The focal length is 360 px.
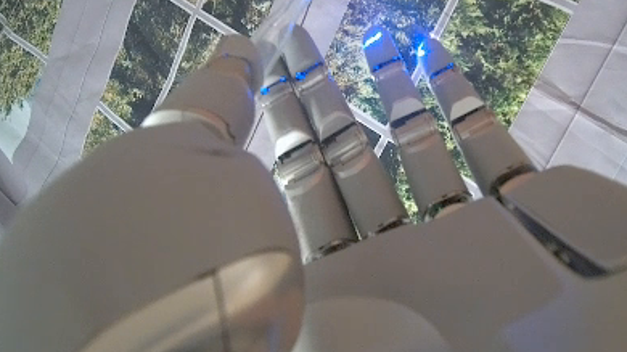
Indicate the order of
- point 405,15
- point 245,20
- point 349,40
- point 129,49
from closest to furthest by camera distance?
1. point 405,15
2. point 349,40
3. point 245,20
4. point 129,49

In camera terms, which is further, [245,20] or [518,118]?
[245,20]

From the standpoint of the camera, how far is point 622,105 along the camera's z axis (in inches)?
11.43

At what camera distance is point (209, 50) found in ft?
1.723

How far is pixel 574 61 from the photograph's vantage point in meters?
0.309

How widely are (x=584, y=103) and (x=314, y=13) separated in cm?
31.9

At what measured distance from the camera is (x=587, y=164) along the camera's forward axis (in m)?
0.305

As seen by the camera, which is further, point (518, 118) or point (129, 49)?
point (129, 49)

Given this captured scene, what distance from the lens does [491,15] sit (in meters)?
0.345

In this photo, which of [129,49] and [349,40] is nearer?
[349,40]

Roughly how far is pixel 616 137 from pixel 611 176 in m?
0.034

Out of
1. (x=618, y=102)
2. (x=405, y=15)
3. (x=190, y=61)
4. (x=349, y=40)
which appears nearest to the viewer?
(x=618, y=102)

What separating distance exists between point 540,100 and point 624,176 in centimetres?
10.0

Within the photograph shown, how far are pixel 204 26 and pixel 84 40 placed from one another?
0.245m

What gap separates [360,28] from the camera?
0.415 meters

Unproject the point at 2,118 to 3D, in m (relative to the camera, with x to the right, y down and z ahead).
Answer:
(-0.551, -0.103, 0.769)

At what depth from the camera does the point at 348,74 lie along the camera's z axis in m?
0.425

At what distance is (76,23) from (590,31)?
29.37 inches

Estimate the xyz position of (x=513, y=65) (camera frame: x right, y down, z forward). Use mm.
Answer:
(208, -106, 335)

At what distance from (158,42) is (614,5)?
58.6 centimetres

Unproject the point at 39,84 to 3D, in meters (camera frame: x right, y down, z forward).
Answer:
(-0.458, -0.150, 0.710)

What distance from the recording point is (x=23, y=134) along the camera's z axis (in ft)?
2.420

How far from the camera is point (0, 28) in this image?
0.761 m
